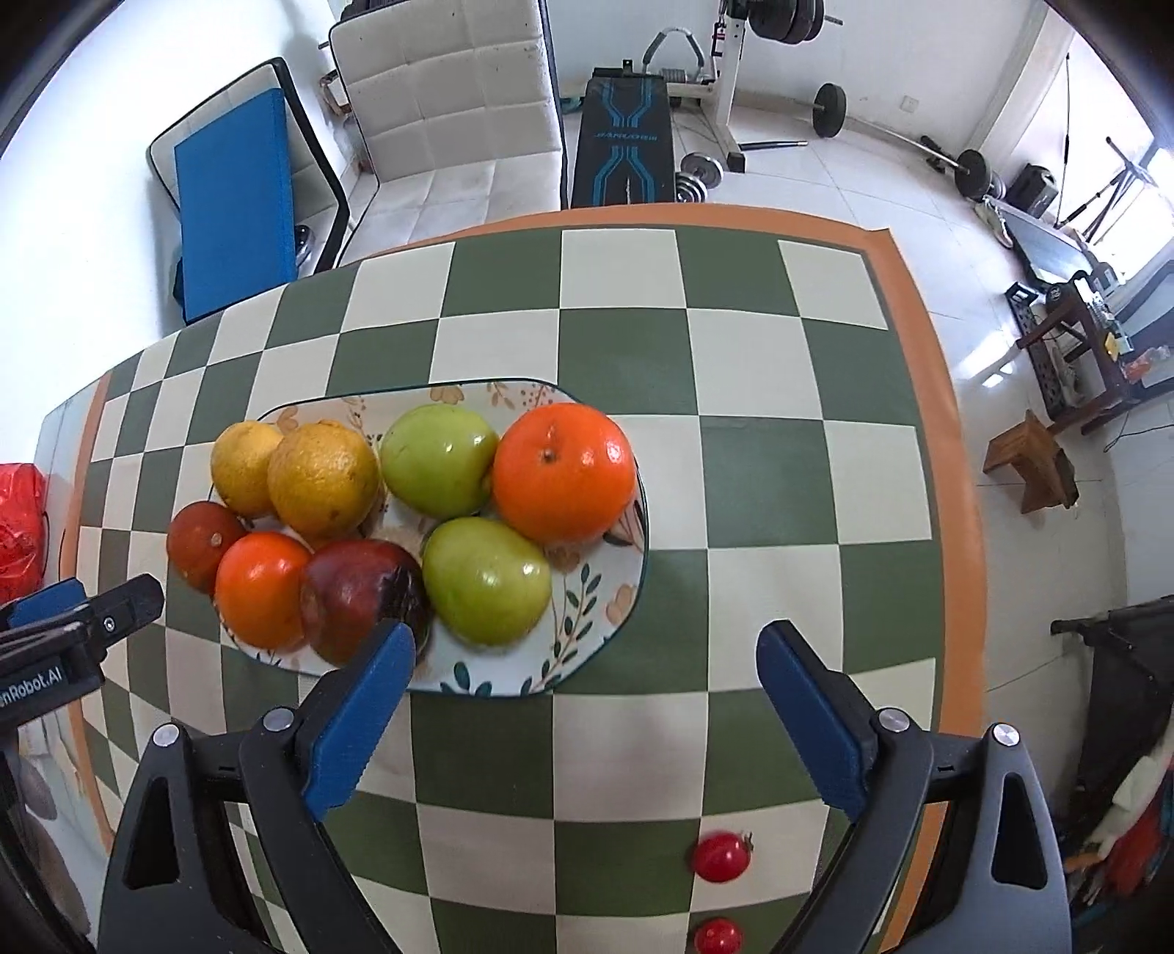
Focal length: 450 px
the bright orange at (564,465) physical width = 5.9 cm.
larger camera distance the bright orange at (564,465) or the plate at (596,577) = The plate.
spatial distance the dark red apple at (356,584) to the bright orange at (564,465) = 10.0 cm.
